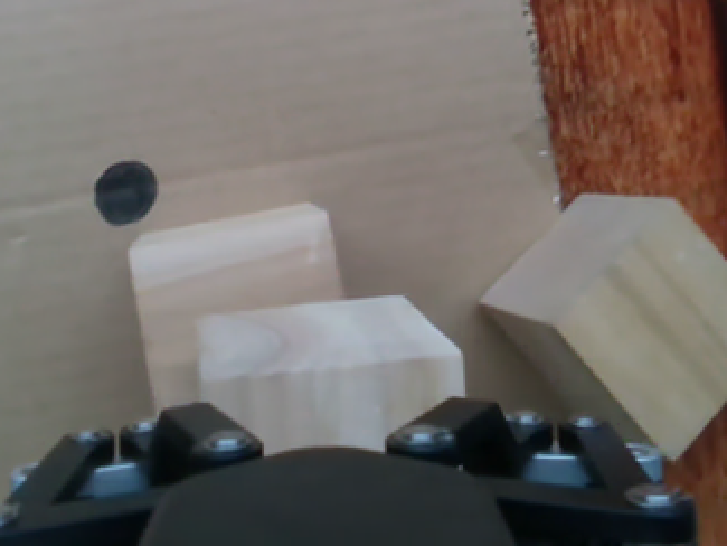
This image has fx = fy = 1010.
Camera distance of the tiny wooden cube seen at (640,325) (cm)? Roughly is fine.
32

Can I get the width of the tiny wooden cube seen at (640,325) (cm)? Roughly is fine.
8

